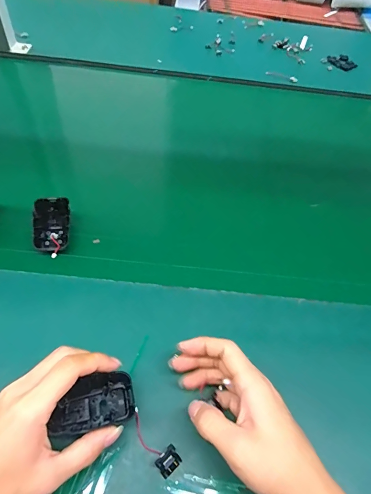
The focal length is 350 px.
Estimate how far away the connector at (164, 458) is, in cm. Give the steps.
Endpoints: (135, 408), (175, 469)
Real size ≈ 6.8 cm
Apparent size = √((175 − 135)² + (469 − 408)²) = 73 px
Distance from the camera = focal length × real size ÷ apparent size = 350 × 6.8 ÷ 73 = 32.6 cm
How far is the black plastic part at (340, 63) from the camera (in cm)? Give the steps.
Endpoints: (327, 56), (356, 68)
Real size ≈ 7.5 cm
Apparent size = √((356 − 327)² + (68 − 56)²) = 31 px
Distance from the camera = focal length × real size ÷ apparent size = 350 × 7.5 ÷ 31 = 84.7 cm
